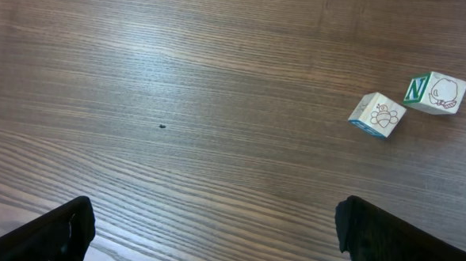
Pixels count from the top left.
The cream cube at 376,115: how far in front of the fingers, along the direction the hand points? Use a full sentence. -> Ignoring sideways offset, the cream cube at 376,115 is ahead of the fingertips along the approach axis by 13.6 cm.
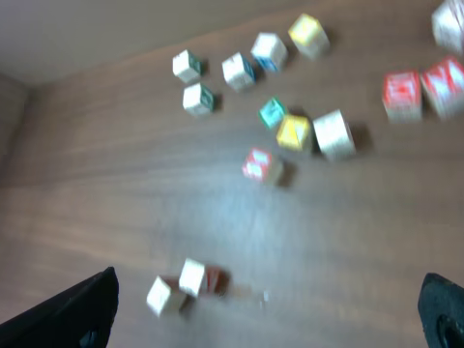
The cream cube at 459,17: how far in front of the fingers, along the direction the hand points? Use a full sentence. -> Ignoring sideways offset, the cream cube at 459,17 is ahead of the fingertips along the approach axis by 24.5 cm.
